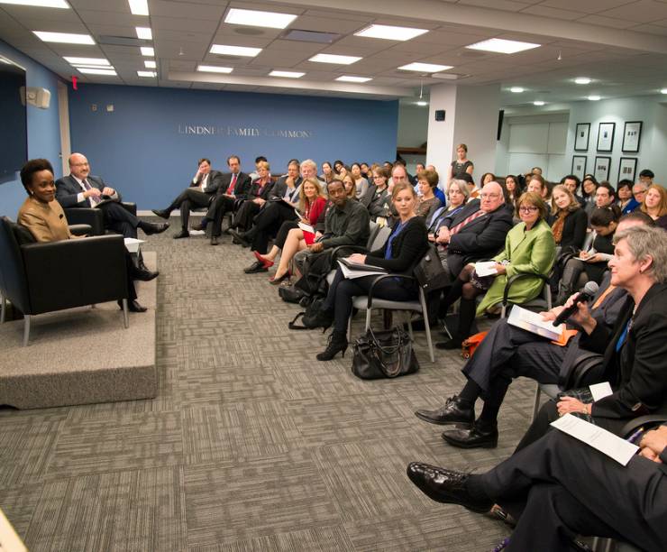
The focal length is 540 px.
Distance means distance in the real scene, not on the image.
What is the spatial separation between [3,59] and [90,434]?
16.2ft

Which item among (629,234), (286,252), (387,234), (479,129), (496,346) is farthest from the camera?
(479,129)

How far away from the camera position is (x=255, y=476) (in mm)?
2533

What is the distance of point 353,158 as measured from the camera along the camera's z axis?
47.9 feet

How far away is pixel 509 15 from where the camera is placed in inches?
223

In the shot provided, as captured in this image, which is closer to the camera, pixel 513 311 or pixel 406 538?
pixel 406 538

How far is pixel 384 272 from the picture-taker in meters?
3.81

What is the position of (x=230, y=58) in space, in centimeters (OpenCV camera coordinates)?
(-165, -347, 866)

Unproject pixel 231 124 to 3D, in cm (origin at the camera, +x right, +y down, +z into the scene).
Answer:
(-250, -372, 1330)

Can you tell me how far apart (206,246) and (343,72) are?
13.9 feet

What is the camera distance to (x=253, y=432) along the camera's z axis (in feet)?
9.62

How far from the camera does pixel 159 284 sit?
19.7 feet

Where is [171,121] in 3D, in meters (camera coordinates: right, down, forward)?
(-3.80, -3.63, 12.77)

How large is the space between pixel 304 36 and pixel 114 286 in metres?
4.44

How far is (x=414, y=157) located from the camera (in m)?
18.9

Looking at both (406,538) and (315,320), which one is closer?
(406,538)

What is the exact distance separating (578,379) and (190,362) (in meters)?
2.58

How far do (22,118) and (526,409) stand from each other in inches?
276

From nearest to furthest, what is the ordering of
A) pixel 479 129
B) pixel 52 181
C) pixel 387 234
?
pixel 52 181
pixel 387 234
pixel 479 129

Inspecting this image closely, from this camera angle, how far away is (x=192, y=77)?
10922mm

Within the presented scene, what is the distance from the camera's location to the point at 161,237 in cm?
911

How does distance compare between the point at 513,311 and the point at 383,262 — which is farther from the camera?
the point at 383,262

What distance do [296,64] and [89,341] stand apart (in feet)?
22.8
